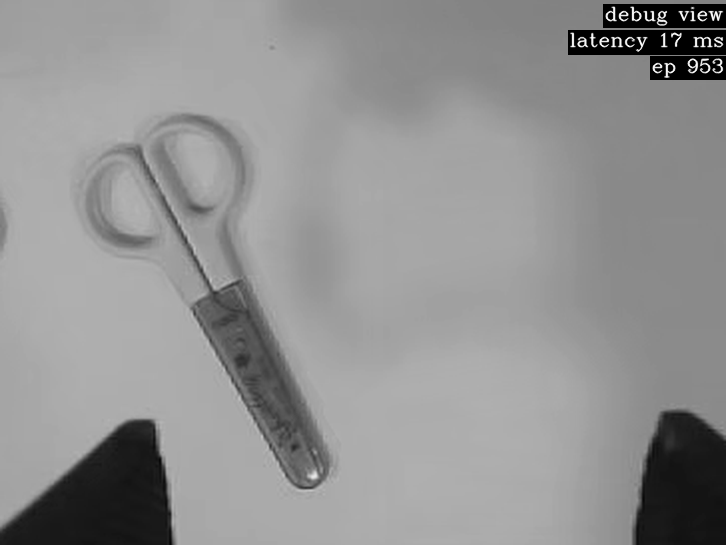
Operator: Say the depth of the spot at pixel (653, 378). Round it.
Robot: approximately 30 centimeters
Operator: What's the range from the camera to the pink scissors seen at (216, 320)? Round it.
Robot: approximately 31 centimeters
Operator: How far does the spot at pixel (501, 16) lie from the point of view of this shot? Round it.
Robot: approximately 29 centimeters
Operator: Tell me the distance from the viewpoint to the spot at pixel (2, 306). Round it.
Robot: approximately 33 centimeters
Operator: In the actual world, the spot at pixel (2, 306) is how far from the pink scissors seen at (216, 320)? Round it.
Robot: approximately 7 centimeters
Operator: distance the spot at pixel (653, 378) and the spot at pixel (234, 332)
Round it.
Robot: approximately 13 centimeters
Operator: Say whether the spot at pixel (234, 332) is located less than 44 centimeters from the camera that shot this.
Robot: yes
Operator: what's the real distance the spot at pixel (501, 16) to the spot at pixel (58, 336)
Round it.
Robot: approximately 17 centimeters
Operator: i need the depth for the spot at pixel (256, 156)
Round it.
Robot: approximately 31 centimeters
